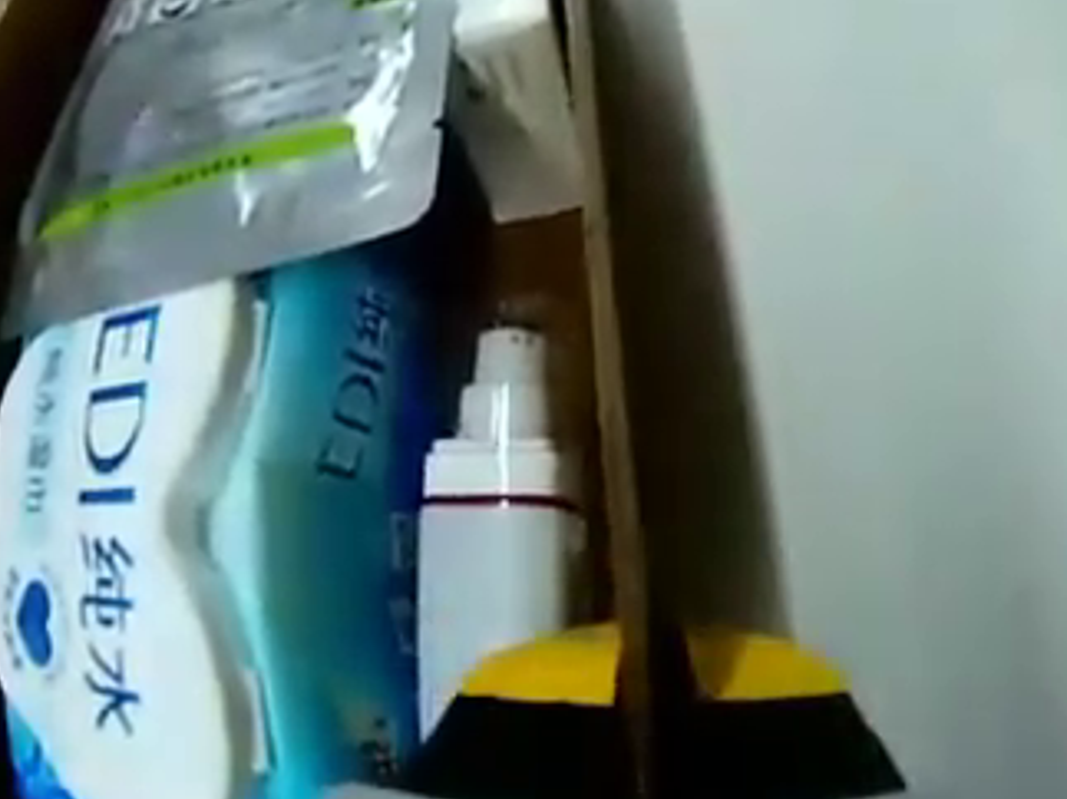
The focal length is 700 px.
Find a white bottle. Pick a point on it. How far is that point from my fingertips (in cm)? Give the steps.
Where the fingertips would meet: at (615, 589), depth ≈ 12.4 cm
White bottle: at (503, 496), depth ≈ 12.0 cm
Forward = object depth - fingertip depth = 12.0 - 12.4 = -0.4 cm
Right of the fingertips ≈ -2.0 cm
Down from the fingertips ≈ -1.9 cm
Distance = √(forward² + right² + down²) = √((-0.4)² + (-2.0)² + (-1.9)²) = 2.8 cm
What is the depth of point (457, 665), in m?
0.109
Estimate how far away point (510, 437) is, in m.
0.126
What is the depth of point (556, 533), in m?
0.121
